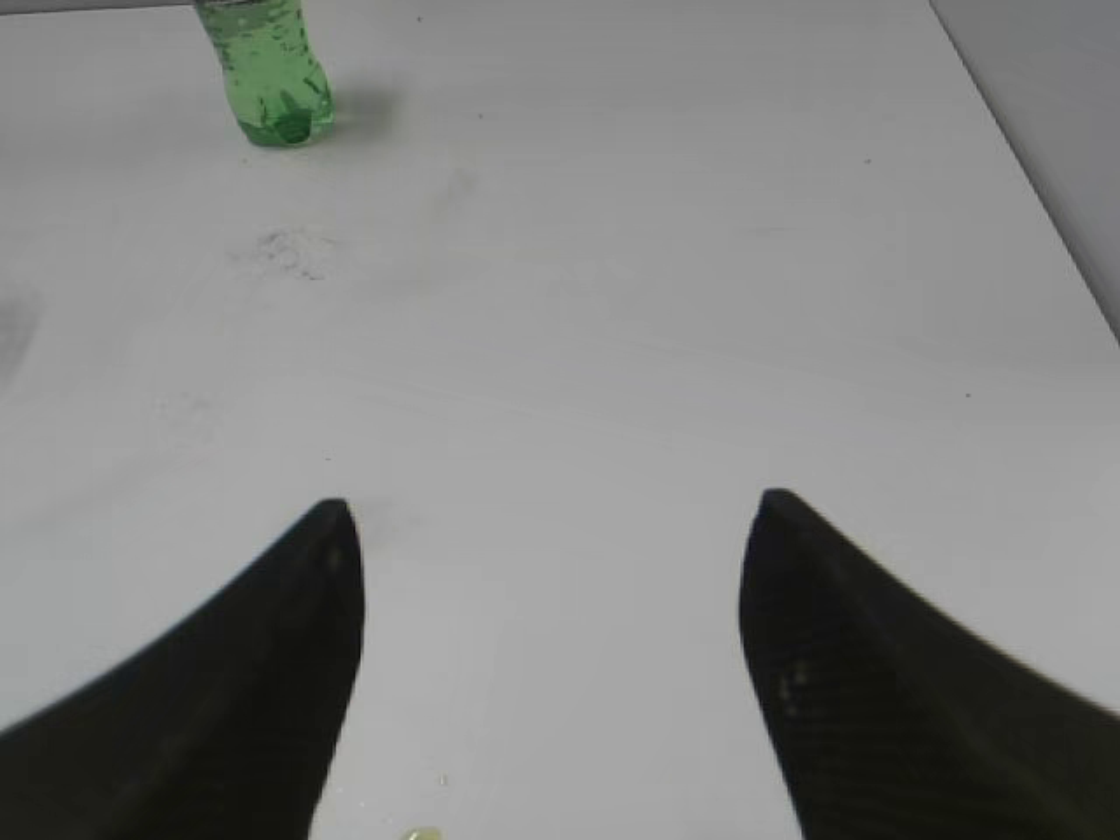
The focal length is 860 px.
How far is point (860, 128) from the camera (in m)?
0.53
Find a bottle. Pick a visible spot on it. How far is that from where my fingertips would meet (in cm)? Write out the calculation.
Where the fingertips would meet: at (555, 568), depth ≈ 12.1 cm
Bottle: at (277, 91), depth ≈ 50.6 cm
Ahead = object depth - fingertip depth = 50.6 - 12.1 = 38.5 cm
Right of the fingertips ≈ -16.6 cm
Down from the fingertips ≈ -19.9 cm
Straight-line distance = √(ahead² + right² + down²) = √(38.5² + (-16.6)² + (-19.9)²) = 46.4 cm
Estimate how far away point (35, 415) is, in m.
0.41
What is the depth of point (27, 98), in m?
0.57
